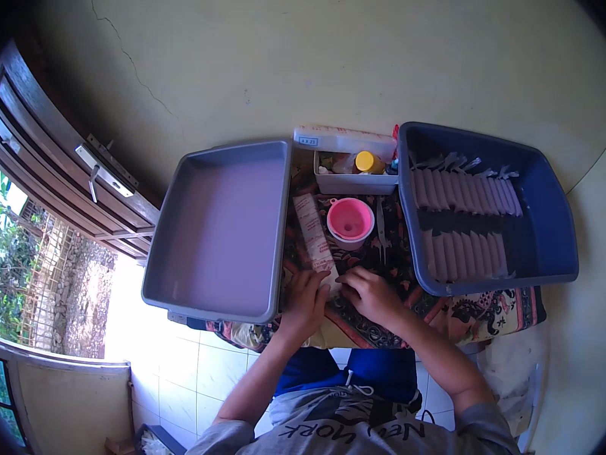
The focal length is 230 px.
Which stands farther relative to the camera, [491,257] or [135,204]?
[135,204]

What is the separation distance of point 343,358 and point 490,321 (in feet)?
1.350

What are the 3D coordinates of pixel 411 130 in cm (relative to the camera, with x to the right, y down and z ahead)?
(23.5, -21.3, 43.6)

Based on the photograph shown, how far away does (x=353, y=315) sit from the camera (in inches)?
17.06

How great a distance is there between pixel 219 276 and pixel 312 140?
0.364m

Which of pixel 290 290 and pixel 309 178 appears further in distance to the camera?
pixel 309 178

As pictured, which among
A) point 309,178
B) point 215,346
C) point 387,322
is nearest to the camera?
point 387,322

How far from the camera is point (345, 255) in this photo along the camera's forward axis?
491 millimetres

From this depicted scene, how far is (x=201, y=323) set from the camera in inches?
18.25

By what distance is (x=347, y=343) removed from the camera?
405 millimetres

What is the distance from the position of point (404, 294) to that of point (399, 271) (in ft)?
0.165

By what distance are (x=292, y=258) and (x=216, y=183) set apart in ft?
0.820

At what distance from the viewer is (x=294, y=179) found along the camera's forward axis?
0.591 meters

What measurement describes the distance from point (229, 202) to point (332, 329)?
0.356m

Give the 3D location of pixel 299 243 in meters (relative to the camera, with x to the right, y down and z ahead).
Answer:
(-0.007, 0.034, 0.506)

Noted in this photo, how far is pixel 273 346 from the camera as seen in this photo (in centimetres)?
37.1

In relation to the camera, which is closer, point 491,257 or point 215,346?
point 491,257

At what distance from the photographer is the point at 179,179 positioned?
499 mm

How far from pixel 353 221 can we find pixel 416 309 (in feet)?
0.744

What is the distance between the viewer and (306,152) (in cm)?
60.8

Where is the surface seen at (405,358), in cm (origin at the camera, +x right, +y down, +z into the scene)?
(24.1, 30.7, 44.6)

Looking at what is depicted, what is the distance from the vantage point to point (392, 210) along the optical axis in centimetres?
51.3

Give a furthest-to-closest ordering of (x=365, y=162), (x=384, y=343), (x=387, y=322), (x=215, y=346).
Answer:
(x=215, y=346) → (x=365, y=162) → (x=384, y=343) → (x=387, y=322)
